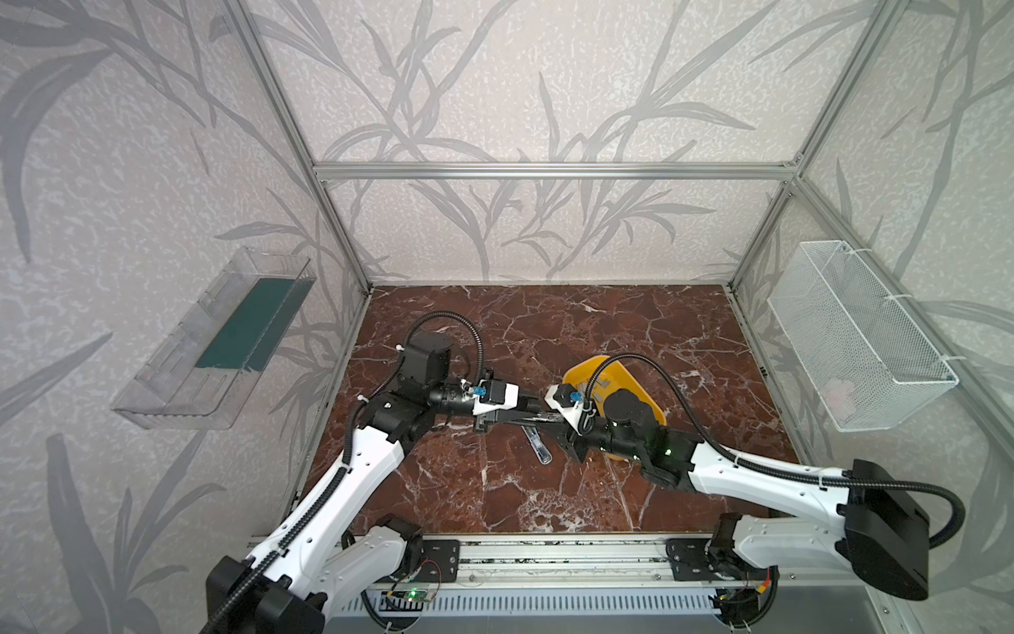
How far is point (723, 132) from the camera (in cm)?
92.1
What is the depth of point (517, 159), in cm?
96.8
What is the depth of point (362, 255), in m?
1.185
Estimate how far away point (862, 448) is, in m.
0.811
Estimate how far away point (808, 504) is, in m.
0.458
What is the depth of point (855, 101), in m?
0.823
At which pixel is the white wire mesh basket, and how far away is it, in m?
(879, 383), 0.623 m
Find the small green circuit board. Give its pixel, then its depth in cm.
(414, 594), 72.3 cm
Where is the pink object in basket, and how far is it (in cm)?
(841, 394), 74.5 cm
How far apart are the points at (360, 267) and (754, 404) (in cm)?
117.4
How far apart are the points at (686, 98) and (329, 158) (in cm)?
84.8
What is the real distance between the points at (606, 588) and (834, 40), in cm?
116.3
